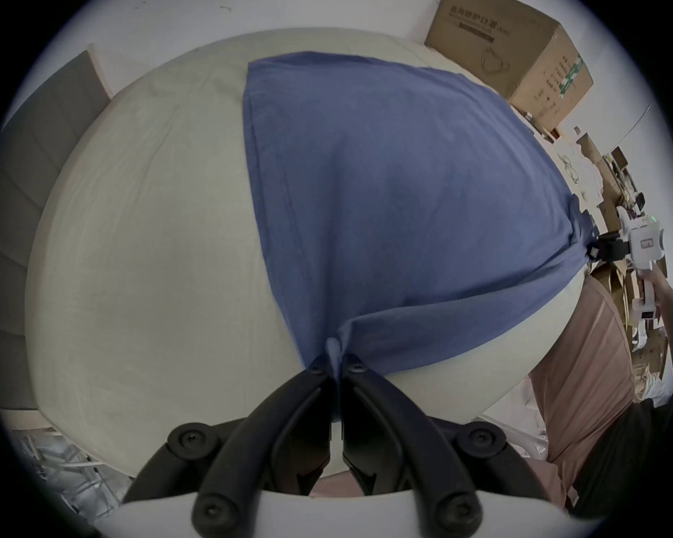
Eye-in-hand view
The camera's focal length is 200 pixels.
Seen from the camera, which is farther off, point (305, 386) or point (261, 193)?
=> Point (261, 193).
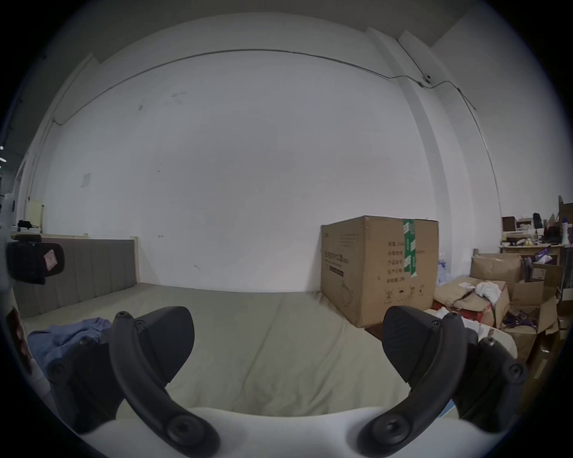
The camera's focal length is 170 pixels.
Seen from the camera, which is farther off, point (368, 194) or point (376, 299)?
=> Point (368, 194).
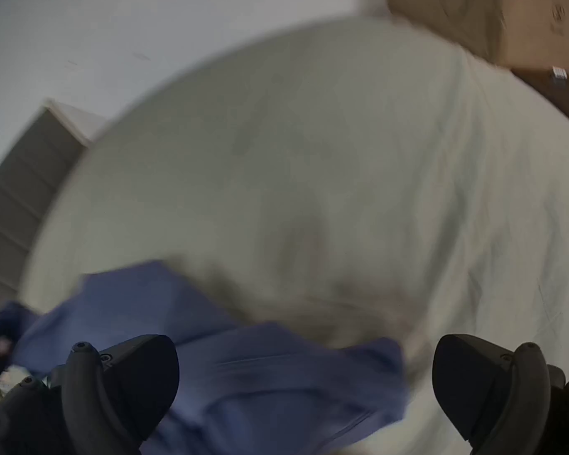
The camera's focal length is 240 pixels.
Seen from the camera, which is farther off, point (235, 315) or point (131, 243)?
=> Point (131, 243).
